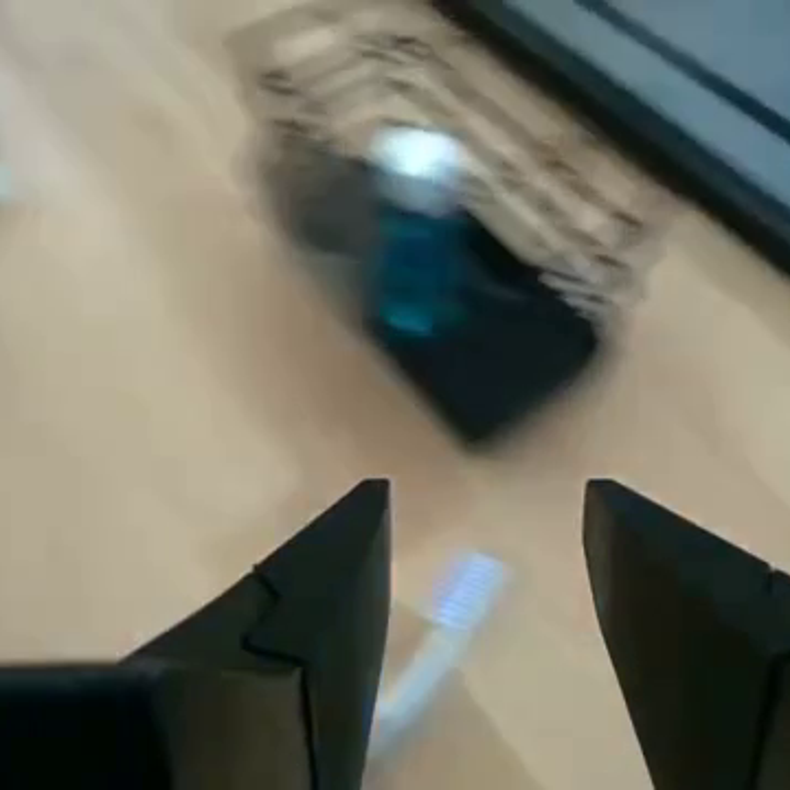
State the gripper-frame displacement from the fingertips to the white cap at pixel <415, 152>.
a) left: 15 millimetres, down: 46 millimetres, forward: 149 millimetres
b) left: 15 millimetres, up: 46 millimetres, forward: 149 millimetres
b
